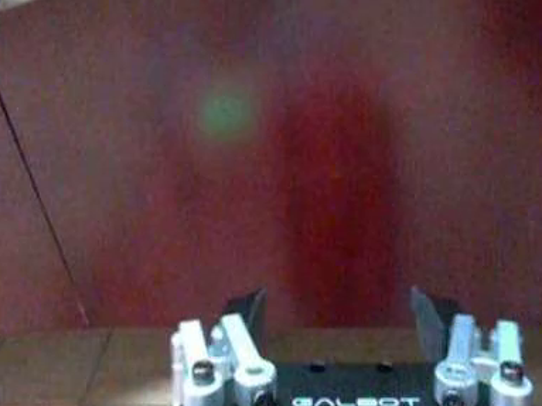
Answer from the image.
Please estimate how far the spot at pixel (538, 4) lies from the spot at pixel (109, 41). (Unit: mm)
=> 414 mm.
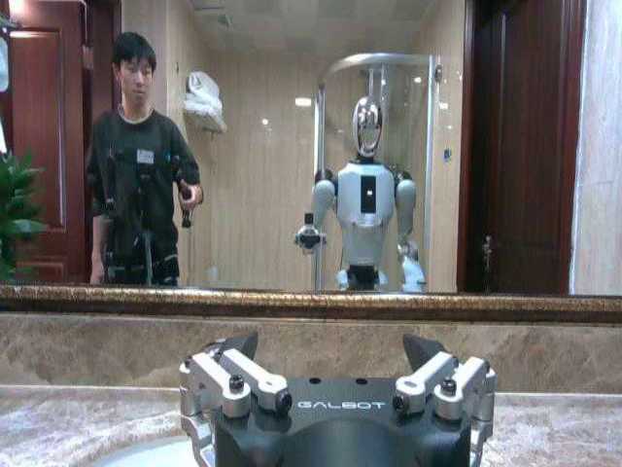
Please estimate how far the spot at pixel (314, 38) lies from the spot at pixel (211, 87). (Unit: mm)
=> 955 mm.
